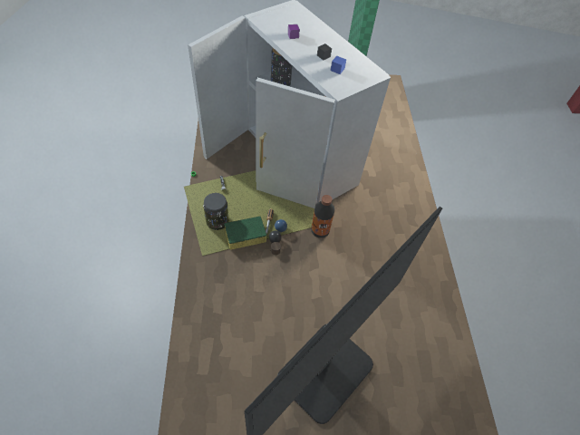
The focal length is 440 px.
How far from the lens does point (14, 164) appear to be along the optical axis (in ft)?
8.22

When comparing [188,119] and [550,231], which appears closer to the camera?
[550,231]

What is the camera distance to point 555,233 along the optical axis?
2.46 metres

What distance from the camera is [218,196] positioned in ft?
4.36

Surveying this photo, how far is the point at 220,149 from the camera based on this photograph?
157.9cm

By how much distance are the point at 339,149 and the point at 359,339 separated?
0.53m

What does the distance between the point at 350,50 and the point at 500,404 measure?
1621 mm

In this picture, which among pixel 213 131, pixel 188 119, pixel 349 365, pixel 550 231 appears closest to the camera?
pixel 349 365

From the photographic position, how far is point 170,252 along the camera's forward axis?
2.24 metres

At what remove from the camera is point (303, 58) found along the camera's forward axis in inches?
46.77

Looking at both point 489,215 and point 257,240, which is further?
point 489,215

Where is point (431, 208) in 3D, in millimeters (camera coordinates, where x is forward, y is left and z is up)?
(1489, -476, 29)

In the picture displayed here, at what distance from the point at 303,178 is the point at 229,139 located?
0.38 metres

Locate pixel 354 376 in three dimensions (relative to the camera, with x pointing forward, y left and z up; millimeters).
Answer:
(1145, -167, -411)

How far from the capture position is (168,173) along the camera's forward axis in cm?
253.3

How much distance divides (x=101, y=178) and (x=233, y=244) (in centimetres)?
148.8

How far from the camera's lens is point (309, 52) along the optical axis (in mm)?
1206

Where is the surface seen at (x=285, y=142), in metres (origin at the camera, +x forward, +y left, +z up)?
(1.262, 0.014, 0.213)

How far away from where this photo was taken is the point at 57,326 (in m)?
1.99

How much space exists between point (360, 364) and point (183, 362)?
1.510 ft

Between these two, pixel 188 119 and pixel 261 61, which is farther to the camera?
pixel 188 119

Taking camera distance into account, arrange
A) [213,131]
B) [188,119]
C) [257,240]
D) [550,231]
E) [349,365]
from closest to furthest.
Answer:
[349,365], [257,240], [213,131], [550,231], [188,119]

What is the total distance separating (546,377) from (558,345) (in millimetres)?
184
